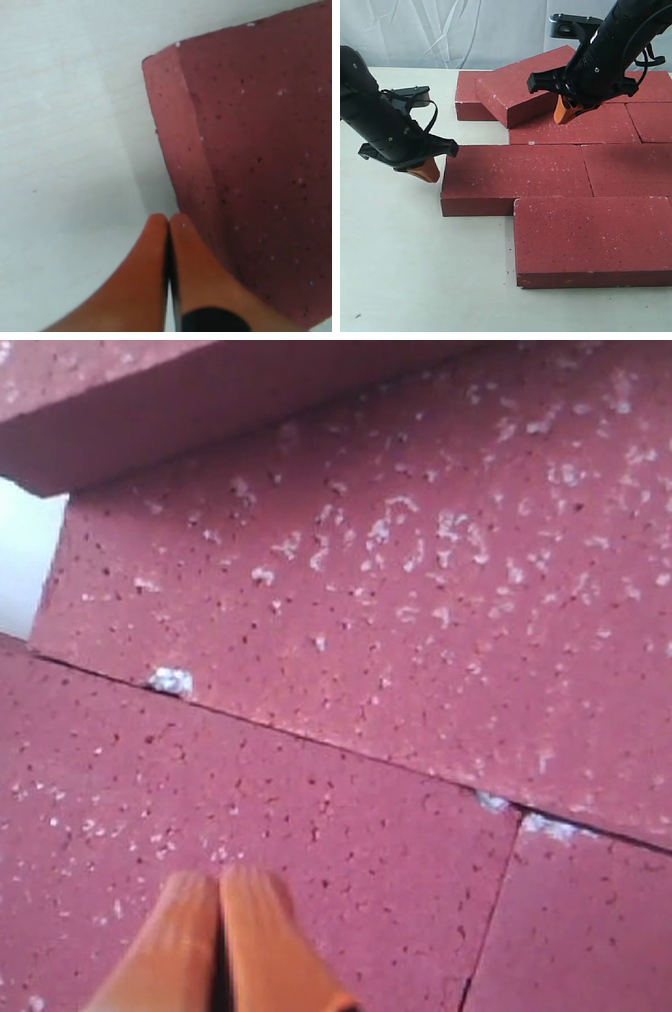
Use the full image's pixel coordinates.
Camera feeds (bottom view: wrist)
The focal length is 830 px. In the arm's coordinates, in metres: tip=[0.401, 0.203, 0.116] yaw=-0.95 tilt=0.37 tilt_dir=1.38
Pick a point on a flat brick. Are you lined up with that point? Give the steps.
Flat brick: at (29, 849)
Going straight down, the gripper lands at: (308, 814)
Gap right in the image ~ -0.071 m
Gap up in the image ~ -0.014 m
Image right, in the arm's axes = (cos(yaw), sin(yaw)) = (cos(-0.95), sin(-0.95)) = (0.582, -0.813)
Image up, in the arm's axes = (-sin(yaw), cos(yaw)) = (0.813, 0.582)
Move = gap right * image right + gap up * image up = -0.071 * (0.582, -0.813) + (-0.014) * (0.813, 0.582) = (-0.053, 0.050) m
Target = tip + move = (0.401, 0.203) + (-0.053, 0.050) = (0.348, 0.253) m
Length of the move = sqrt((-0.053)**2 + 0.050**2) = 0.073 m
Lined up (within 0.02 m)? 0.073 >= 0.02, so no
